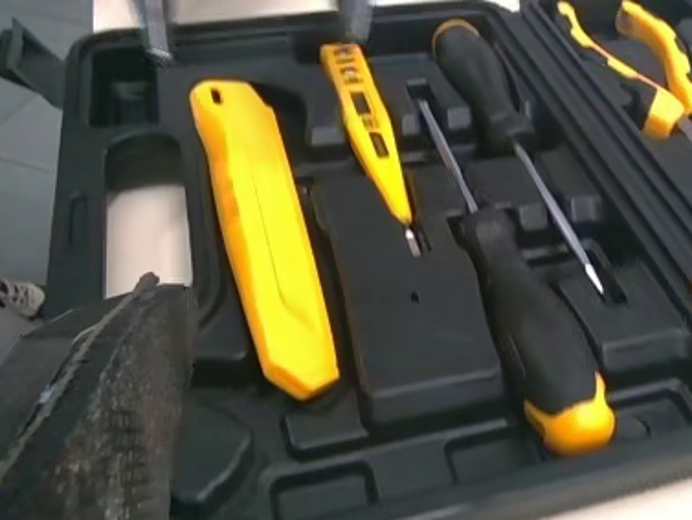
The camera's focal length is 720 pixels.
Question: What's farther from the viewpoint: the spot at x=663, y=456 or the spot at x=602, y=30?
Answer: the spot at x=602, y=30

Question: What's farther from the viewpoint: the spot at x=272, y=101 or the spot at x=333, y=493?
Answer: the spot at x=272, y=101

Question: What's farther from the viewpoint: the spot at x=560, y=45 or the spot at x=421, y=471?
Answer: the spot at x=560, y=45

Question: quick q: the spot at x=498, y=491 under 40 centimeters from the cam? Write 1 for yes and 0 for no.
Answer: 1

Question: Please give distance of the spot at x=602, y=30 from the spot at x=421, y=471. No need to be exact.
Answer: 24 centimeters

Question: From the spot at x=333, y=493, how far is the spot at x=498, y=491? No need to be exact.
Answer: 4 centimeters

